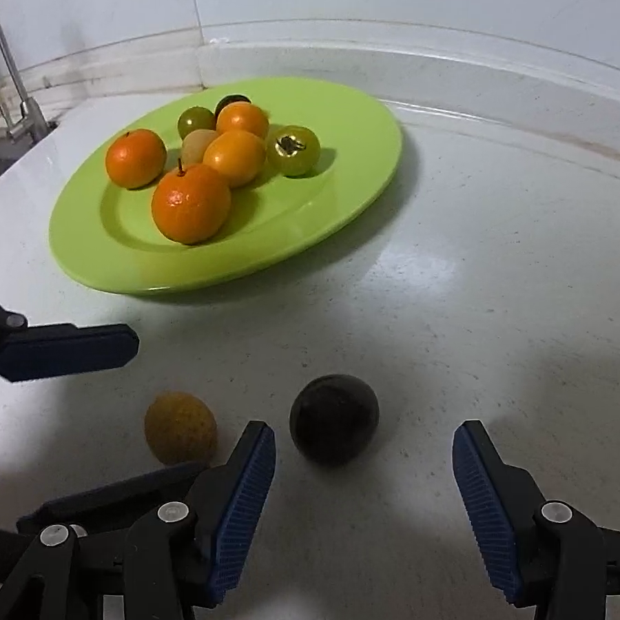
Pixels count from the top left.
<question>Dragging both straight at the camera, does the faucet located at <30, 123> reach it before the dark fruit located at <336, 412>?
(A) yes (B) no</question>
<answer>B</answer>
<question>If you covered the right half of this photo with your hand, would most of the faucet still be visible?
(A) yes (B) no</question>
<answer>A</answer>
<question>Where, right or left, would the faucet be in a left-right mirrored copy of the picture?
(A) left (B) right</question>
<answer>B</answer>
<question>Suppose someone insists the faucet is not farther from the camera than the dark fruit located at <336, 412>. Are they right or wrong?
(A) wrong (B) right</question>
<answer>A</answer>
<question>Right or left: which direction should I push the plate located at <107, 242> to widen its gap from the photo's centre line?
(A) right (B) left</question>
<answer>B</answer>
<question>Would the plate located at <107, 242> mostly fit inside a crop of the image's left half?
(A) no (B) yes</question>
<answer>B</answer>
